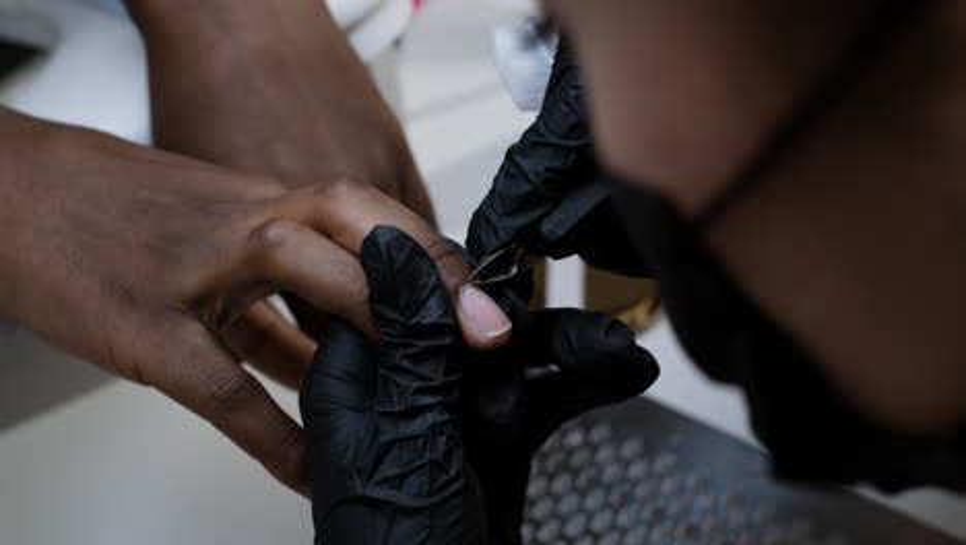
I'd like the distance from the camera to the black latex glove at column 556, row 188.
Approx. 0.480 metres
